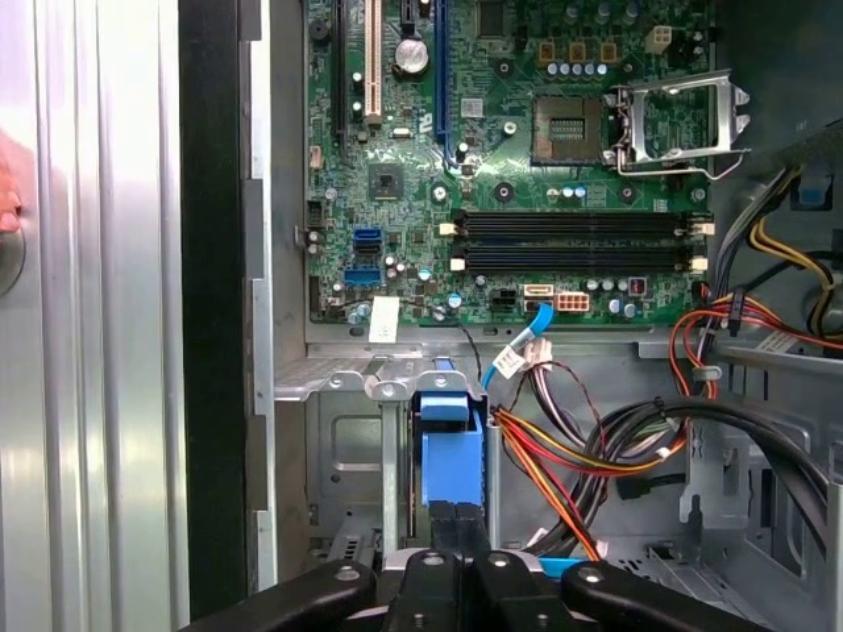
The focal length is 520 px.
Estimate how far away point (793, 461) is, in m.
0.234
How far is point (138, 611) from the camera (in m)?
0.347
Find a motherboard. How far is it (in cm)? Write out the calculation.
Pixel: (476, 194)
Endpoints: (307, 162), (705, 162)
Span in pixels = 705 − 307 = 398 px
Actual span ≈ 23.9 cm
Depth = focal length × actual span ÷ span in pixels = 520 × 23.9 ÷ 398 = 31.2 cm
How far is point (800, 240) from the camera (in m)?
0.330
